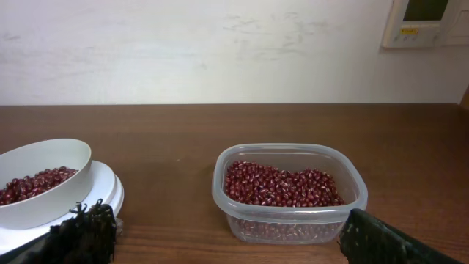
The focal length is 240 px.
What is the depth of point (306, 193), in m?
0.285
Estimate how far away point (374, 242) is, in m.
0.077
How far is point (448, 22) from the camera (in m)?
0.517
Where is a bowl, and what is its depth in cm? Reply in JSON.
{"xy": [267, 224], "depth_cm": 24.2}
